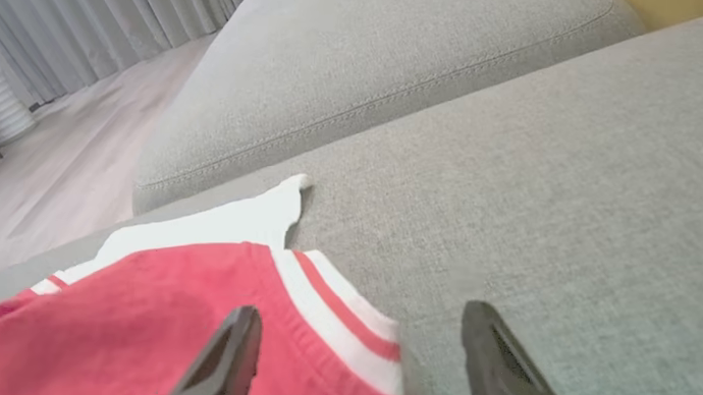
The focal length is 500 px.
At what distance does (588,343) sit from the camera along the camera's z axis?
0.131 metres

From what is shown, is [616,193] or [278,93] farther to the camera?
[278,93]

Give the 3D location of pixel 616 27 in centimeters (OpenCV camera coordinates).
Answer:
(23.9, -15.1, 47.4)

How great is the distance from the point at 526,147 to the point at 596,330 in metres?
0.114

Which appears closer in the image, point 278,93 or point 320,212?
point 320,212

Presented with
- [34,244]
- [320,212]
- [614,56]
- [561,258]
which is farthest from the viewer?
[34,244]

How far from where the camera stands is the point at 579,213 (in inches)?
6.98

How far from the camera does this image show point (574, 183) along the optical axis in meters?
0.193

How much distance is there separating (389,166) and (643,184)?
4.66 inches

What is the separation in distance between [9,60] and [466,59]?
397.8 centimetres

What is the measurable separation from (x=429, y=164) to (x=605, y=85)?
4.01 inches

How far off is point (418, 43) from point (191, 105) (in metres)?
0.277

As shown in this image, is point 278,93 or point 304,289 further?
point 278,93

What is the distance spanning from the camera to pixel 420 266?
7.10 inches

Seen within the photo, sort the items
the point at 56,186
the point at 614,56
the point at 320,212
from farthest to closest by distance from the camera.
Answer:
the point at 56,186
the point at 614,56
the point at 320,212

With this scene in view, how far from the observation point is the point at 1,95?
290.6 cm

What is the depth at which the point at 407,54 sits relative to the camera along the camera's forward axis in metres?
0.504

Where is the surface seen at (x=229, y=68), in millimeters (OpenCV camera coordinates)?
(-151, -157, 654)

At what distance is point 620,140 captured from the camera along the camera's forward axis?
0.684ft

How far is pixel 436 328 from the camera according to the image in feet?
0.501

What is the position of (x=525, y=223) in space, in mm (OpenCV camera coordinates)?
(63, 10, 182)

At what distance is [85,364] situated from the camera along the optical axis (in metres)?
0.132
